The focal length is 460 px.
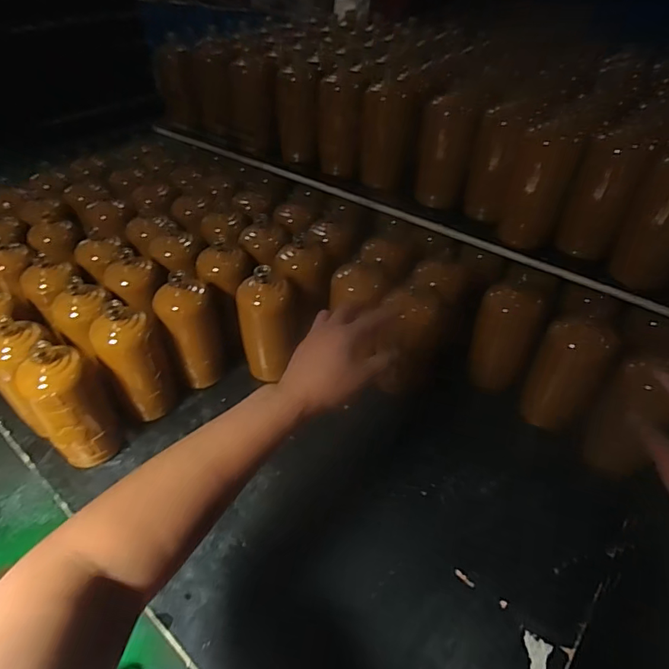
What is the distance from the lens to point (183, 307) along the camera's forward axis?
669mm

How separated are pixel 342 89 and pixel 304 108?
0.328 feet

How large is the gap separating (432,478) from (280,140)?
72.4 cm

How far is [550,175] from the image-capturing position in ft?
2.142

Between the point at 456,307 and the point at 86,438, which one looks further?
the point at 456,307

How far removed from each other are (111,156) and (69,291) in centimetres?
60.2

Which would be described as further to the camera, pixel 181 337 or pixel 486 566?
pixel 181 337

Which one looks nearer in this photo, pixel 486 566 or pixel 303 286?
pixel 486 566

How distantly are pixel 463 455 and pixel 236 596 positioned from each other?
33.6 cm

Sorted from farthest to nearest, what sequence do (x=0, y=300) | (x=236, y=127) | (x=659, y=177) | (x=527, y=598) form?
(x=236, y=127) > (x=0, y=300) > (x=659, y=177) > (x=527, y=598)

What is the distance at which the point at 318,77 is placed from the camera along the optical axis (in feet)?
2.818

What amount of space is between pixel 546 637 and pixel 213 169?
0.963 m

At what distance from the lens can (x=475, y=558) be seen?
54.4 centimetres

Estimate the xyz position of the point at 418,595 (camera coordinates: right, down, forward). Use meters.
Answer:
(0.093, 0.292, 0.514)

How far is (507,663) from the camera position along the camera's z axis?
0.466 m

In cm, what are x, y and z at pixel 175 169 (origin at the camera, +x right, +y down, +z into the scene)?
(-34.4, -35.4, 100.0)

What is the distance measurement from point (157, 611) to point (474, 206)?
2.402ft

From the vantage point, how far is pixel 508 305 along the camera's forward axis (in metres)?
0.659

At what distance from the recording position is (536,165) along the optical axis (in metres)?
0.648

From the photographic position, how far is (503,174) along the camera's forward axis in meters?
0.735

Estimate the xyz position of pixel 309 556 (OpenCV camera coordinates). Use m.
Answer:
(-0.030, 0.257, 0.533)

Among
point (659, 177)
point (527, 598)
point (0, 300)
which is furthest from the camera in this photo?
point (0, 300)

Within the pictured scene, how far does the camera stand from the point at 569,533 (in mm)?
566
